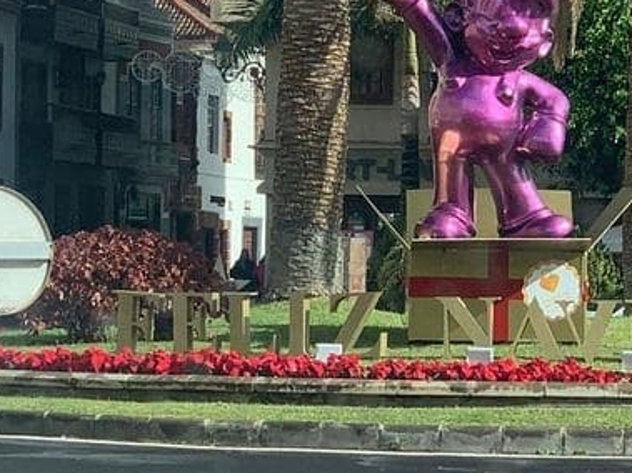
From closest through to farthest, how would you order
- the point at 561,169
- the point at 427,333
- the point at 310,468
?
the point at 310,468, the point at 427,333, the point at 561,169

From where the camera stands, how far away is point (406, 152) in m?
54.3

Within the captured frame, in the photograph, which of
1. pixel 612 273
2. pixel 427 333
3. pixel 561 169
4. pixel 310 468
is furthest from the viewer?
pixel 561 169

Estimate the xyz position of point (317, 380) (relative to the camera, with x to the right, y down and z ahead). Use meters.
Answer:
(0.01, 1.22, 24.74)

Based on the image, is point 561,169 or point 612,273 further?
point 561,169

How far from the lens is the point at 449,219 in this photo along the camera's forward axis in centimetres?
2842

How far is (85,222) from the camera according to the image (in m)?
78.5

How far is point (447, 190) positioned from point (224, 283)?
4.08m

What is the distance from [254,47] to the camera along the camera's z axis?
193 ft

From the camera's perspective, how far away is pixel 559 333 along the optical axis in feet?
91.4

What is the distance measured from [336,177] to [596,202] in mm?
26373

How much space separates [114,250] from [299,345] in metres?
3.95

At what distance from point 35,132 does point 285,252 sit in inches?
1726

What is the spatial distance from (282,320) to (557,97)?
3929 millimetres

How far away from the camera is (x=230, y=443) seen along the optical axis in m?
22.6

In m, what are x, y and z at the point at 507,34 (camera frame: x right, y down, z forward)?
(1.83, -1.93, 27.92)

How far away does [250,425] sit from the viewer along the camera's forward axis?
74.0 ft

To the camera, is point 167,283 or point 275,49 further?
point 275,49

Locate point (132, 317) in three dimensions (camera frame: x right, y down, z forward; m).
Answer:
(-1.73, 0.76, 27.62)

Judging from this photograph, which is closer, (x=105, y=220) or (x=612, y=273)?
(x=612, y=273)

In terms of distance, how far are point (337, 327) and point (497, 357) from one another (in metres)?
3.07

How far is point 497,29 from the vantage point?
91.5ft

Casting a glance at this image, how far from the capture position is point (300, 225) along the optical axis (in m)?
31.4
